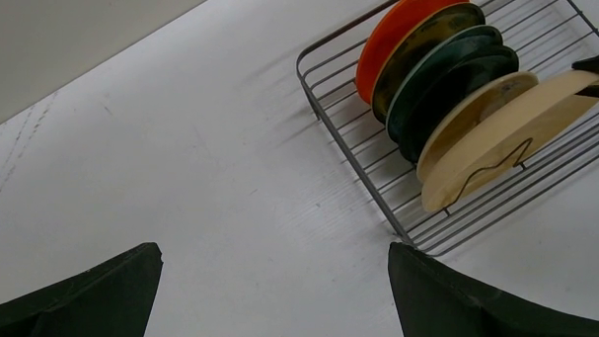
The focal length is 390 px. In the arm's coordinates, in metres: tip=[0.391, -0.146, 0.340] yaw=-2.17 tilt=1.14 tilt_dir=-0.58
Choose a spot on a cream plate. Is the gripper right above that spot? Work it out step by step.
Cream plate: at (477, 106)
Going straight down, the gripper lands at: (293, 288)
Error right in the image ≈ 0.177 m
Error up in the image ≈ 0.160 m
Image right, in the arm's axes = (cos(yaw), sin(yaw)) = (cos(-2.17), sin(-2.17)) = (-0.564, -0.826)
Image up, in the arm's axes = (-sin(yaw), cos(yaw)) = (0.826, -0.564)
Move = error right × image right + error up × image up = 0.177 × (-0.564, -0.826) + 0.160 × (0.826, -0.564) = (0.032, -0.236) m
Goal = tip + move = (0.391, -0.146) + (0.032, -0.236) = (0.423, -0.382) m
Length of the move = √(0.032² + (-0.236)²) = 0.238 m
Lined up (within 0.02 m)? 0.238 ≥ 0.02, so no
